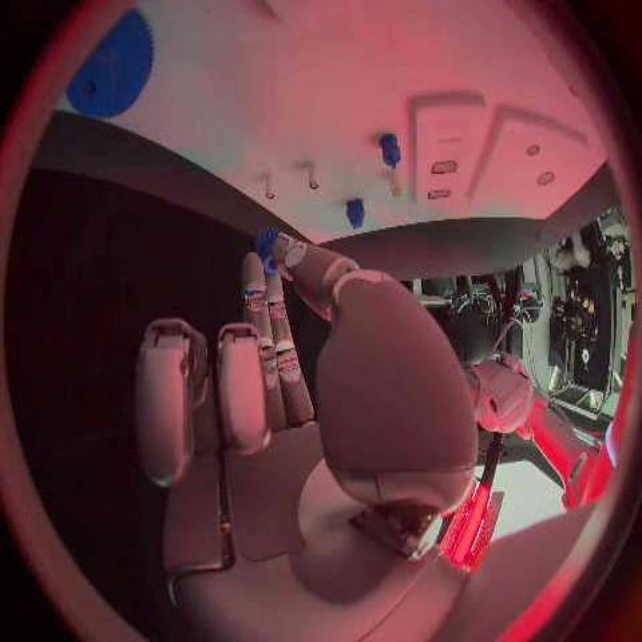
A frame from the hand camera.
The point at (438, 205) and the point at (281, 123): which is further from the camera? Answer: The point at (438, 205) lies farther out.
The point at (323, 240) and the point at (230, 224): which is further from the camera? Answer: The point at (323, 240) lies farther out.
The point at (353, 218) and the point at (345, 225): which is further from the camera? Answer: The point at (345, 225) lies farther out.
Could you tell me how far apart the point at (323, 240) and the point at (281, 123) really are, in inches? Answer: Looks like 7.8in.
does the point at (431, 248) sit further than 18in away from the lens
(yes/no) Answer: No.
